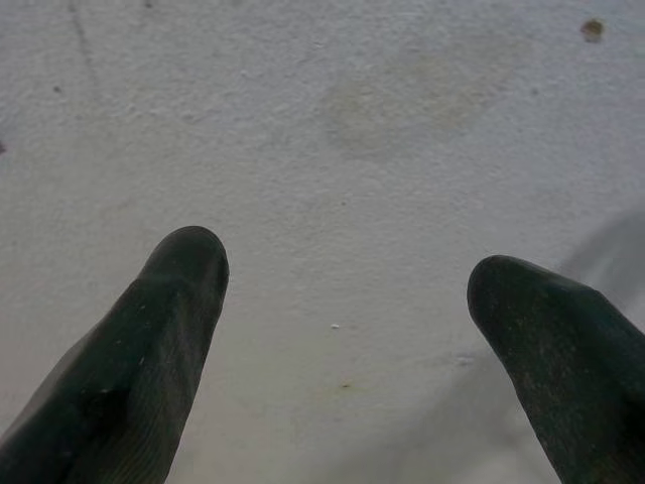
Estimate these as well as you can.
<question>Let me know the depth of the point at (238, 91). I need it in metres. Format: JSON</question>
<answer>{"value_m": 0.147}</answer>
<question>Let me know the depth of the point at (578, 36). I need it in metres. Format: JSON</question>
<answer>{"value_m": 0.141}</answer>
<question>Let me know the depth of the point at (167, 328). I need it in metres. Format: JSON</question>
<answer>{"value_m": 0.066}</answer>
